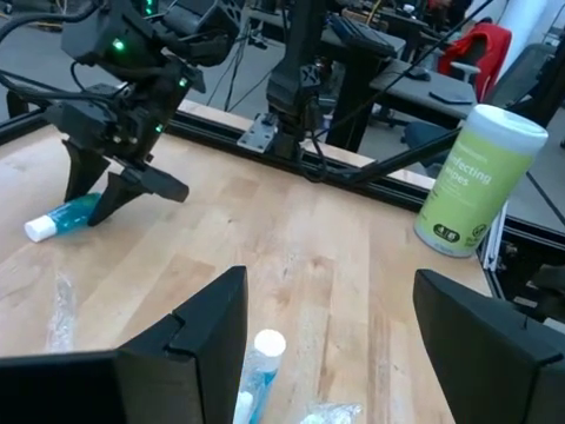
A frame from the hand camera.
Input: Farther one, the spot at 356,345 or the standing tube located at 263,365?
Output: My answer is the spot at 356,345.
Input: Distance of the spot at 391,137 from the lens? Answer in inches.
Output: 134.1 inches from the camera.
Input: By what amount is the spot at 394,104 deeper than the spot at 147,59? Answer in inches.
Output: Roughly 31.2 inches farther from the camera.
